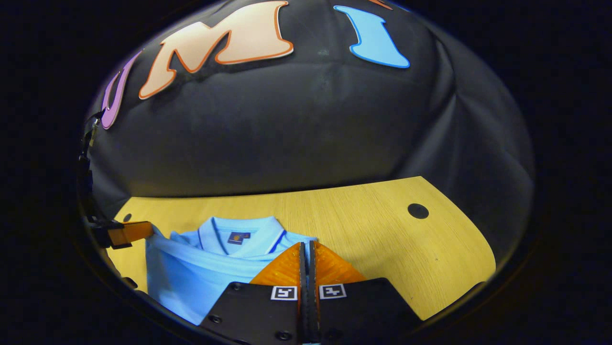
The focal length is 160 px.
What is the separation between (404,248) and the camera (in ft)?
0.60

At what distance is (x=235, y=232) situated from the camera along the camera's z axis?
0.23 meters

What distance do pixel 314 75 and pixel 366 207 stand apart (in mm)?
306

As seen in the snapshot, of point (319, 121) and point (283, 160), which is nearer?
point (319, 121)

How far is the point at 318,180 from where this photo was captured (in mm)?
345

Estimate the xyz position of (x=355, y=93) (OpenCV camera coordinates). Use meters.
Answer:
(0.100, -0.187, 0.252)

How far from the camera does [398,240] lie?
20.0cm

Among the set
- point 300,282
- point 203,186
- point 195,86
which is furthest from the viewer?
point 203,186

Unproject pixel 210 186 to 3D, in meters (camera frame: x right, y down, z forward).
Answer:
(-0.222, 0.027, 0.305)

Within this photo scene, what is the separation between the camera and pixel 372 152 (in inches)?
13.07

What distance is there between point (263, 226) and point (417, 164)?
18.93 inches

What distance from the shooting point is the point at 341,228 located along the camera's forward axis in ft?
0.80

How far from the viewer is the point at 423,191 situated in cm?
31.1

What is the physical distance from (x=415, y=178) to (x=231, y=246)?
49.3 cm

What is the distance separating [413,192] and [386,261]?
230mm

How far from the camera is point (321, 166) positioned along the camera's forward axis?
32.6 cm

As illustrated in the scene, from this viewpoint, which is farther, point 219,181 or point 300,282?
point 219,181

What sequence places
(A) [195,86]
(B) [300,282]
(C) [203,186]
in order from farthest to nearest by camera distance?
(C) [203,186], (A) [195,86], (B) [300,282]

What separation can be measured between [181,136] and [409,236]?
0.49 m

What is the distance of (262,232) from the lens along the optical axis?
0.755 feet

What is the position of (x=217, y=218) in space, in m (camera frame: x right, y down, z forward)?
(-0.174, 0.095, 0.254)

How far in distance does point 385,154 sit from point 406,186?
0.376 ft
